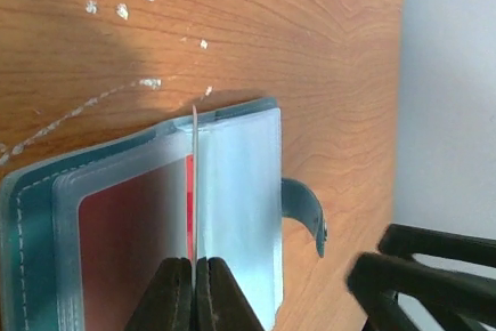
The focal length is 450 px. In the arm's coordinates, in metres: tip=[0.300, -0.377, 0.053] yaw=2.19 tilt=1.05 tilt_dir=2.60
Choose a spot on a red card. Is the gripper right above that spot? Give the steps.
Red card: pixel (131, 259)
Going straight down, the gripper lands at: (101, 262)
Offset right in the picture ≈ 0.011 m
Offset up in the picture ≈ -0.003 m
Picture right, in the arm's axes = (cos(yaw), sin(yaw)) = (cos(2.19), sin(2.19)) = (-0.580, 0.814)
Picture up, in the arm's axes = (-sin(yaw), cos(yaw)) = (-0.814, -0.580)
Move = offset right · picture right + offset up · picture up = 0.011 · (-0.580, 0.814) + (-0.003) · (-0.814, -0.580) = (-0.004, 0.011) m
New position = tip + move = (0.300, -0.377) + (-0.004, 0.011) = (0.296, -0.366) m
Distance to move = √((-0.004)² + 0.011²) = 0.012 m
Lined up (within 0.02 m)? 0.012 < 0.02, so yes
